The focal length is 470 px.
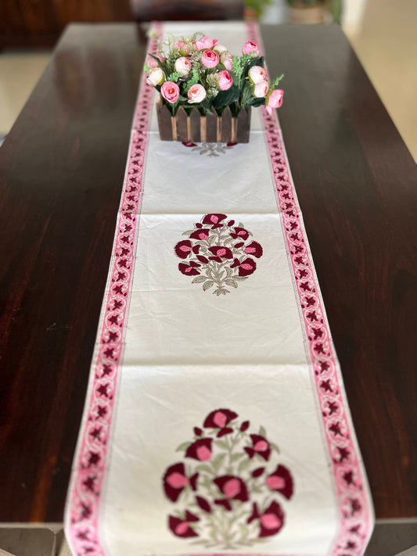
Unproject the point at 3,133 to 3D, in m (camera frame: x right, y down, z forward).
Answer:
(-1.21, -0.86, 2.79)

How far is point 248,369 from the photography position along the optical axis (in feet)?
2.94

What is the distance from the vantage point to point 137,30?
6.68ft

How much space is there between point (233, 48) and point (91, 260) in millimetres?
1226

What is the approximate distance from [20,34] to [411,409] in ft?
12.7

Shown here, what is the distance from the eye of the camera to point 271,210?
47.8 inches

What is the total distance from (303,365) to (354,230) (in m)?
0.43

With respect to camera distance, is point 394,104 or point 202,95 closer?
point 202,95

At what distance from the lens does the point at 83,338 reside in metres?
0.95

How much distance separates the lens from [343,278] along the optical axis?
1058 millimetres

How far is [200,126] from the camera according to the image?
53.9 inches

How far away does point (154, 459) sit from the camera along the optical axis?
0.79 meters

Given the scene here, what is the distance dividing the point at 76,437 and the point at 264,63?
59.9 inches

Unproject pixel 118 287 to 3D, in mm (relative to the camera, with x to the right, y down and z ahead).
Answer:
(-198, 21, 1038)

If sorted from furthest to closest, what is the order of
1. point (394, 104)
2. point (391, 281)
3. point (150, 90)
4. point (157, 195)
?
1. point (394, 104)
2. point (150, 90)
3. point (157, 195)
4. point (391, 281)

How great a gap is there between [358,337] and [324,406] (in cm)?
18

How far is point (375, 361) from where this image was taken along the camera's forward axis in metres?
0.92

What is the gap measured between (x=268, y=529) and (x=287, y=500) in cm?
5

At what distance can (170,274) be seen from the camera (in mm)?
1063

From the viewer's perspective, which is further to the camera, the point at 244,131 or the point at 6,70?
the point at 6,70

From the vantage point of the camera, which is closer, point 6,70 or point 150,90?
point 150,90

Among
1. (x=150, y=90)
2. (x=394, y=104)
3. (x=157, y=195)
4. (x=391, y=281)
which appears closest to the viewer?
(x=391, y=281)

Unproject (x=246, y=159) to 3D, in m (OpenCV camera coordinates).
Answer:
(0.11, -0.35, 1.38)
